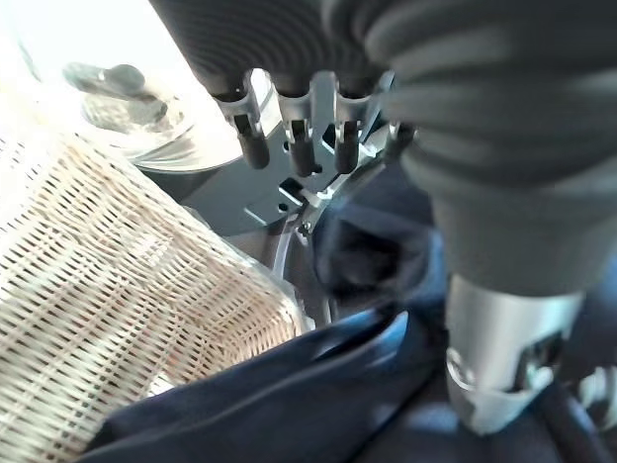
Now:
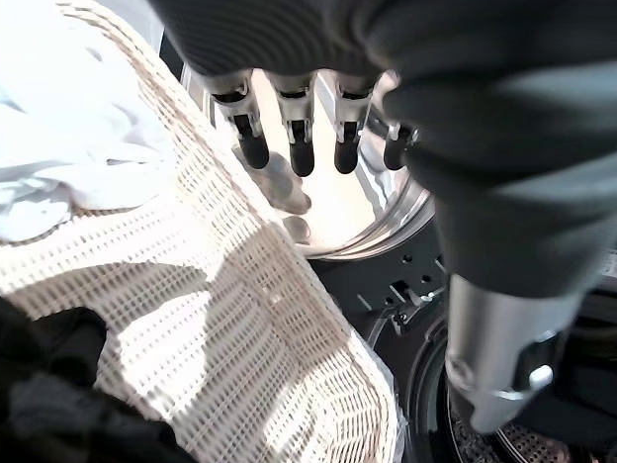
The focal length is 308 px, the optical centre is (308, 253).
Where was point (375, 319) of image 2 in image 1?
[277, 236]
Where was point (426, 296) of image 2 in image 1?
[323, 192]
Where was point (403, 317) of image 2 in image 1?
[307, 225]
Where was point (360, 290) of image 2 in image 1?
[245, 202]
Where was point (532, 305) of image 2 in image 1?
on the gripper
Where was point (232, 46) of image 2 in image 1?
on the gripper
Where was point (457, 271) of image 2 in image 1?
on the gripper
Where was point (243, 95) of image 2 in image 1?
on the gripper
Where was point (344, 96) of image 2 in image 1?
on the gripper
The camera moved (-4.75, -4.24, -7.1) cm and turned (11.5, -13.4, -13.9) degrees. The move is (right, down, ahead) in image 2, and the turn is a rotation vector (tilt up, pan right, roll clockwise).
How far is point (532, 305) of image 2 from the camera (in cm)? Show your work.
Same point in image 1: it moves with the camera, so can't triangulate
Estimated depth ≈ 6.7 cm
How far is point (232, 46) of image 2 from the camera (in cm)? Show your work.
Same point in image 1: it moves with the camera, so can't triangulate
Estimated depth ≈ 7.8 cm
